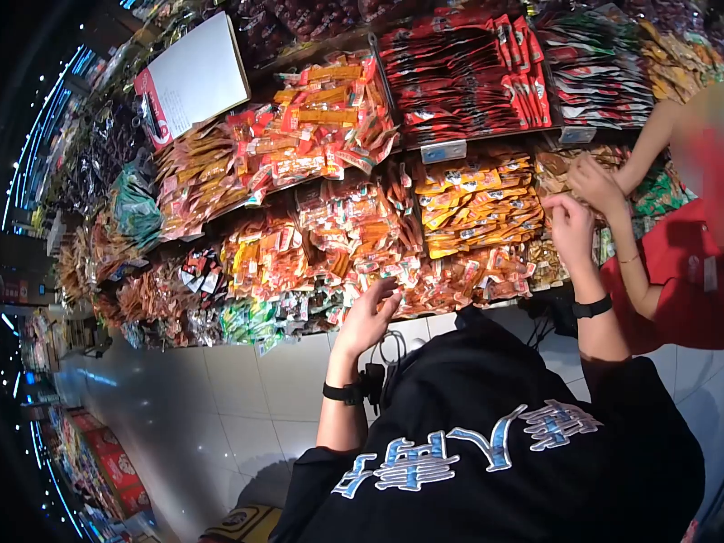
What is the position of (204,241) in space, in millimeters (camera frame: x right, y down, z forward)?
(-501, -91, 774)

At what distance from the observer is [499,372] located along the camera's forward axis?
13.05 inches

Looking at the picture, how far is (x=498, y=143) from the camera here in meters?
0.534

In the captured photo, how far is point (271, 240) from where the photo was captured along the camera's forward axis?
0.711 meters

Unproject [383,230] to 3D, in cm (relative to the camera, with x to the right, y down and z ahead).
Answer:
(5.1, -10.0, 67.7)

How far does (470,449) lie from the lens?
204mm

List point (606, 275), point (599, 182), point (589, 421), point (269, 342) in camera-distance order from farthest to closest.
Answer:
1. point (269, 342)
2. point (606, 275)
3. point (599, 182)
4. point (589, 421)

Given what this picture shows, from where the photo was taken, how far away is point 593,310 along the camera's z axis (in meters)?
0.302

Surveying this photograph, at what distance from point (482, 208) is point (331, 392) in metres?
0.483

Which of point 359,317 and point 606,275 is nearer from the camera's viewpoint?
point 359,317

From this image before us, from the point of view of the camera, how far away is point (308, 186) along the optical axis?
2.192 ft

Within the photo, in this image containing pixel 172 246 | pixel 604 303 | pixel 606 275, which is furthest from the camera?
pixel 172 246

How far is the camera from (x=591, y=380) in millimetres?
298

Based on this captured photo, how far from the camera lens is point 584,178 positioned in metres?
0.357

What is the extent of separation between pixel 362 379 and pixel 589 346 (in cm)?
37.0

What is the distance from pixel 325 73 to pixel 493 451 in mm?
611

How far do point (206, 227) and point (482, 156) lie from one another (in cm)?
80.8

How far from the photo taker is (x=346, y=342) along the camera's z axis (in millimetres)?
407

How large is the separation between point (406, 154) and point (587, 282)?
0.454 metres

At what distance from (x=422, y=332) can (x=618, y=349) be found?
3.993 feet

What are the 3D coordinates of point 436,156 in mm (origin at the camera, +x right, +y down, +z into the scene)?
(126, -202, 448)

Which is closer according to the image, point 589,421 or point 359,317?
point 589,421
